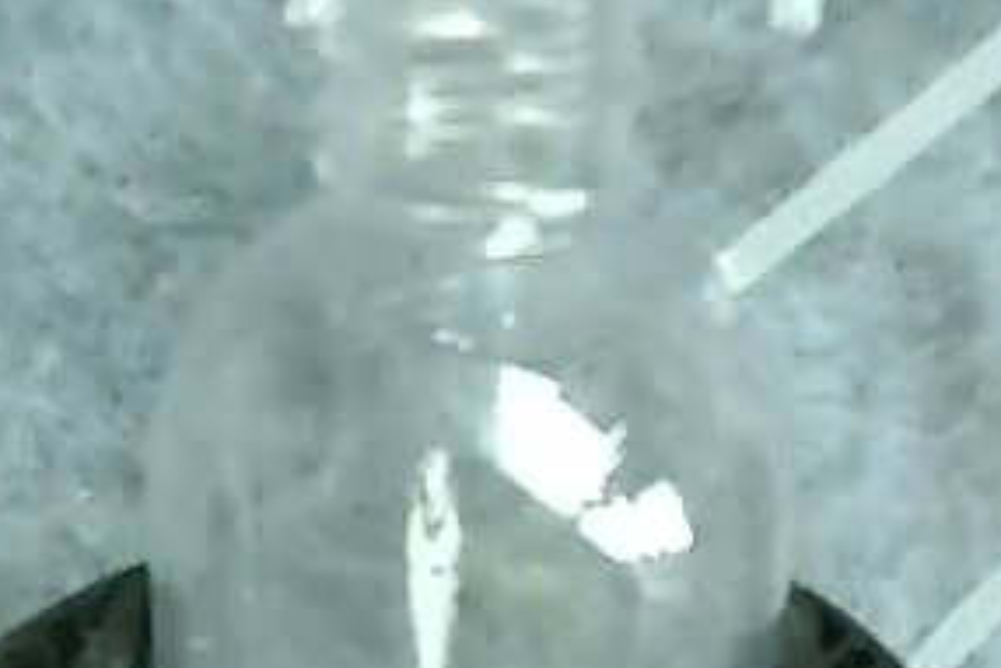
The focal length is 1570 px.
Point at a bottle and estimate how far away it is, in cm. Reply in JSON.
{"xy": [474, 571], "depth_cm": 11.7}
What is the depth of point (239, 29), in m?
0.118
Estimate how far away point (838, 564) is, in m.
0.133
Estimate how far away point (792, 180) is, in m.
0.123
